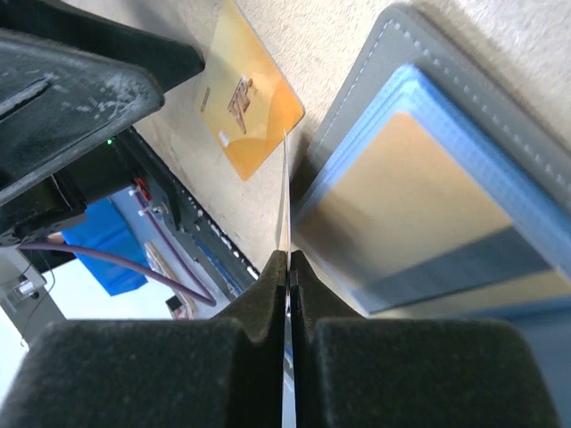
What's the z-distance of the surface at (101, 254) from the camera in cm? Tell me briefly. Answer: I'd estimate 31.8 cm.
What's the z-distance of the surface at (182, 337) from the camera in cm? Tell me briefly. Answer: I'd estimate 3.3 cm.
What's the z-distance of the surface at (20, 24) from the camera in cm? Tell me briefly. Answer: I'd estimate 15.8 cm.
